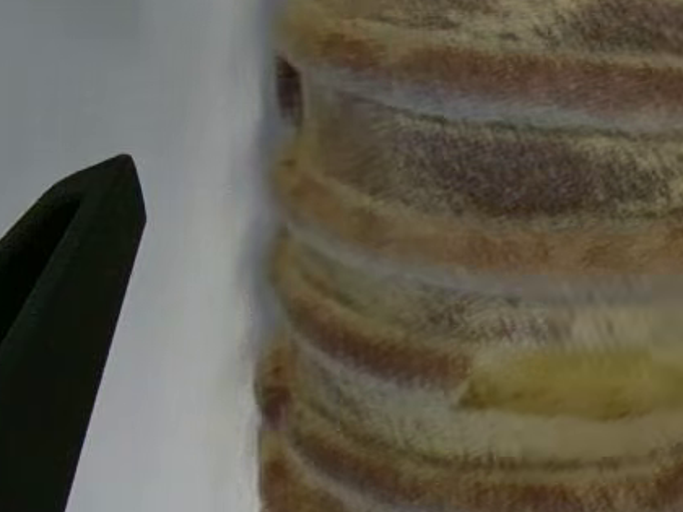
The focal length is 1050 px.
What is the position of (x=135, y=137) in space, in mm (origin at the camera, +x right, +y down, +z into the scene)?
(-36, -21, 190)

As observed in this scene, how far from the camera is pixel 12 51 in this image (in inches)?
7.20

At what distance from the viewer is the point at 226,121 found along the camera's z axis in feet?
0.624

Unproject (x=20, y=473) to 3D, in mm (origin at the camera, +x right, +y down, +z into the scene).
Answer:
(-28, 19, 97)

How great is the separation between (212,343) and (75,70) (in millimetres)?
57

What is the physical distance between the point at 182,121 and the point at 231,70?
1.3 centimetres

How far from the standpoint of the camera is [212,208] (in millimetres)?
196

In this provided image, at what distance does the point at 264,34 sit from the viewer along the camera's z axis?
18.5 cm

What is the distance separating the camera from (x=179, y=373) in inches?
8.14

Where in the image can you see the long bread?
(543,189)

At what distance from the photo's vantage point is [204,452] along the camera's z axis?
213 millimetres

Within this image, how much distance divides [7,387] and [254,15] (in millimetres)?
106

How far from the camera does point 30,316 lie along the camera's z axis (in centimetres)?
10.1

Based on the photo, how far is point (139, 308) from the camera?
201 mm

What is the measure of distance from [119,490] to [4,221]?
0.059 m
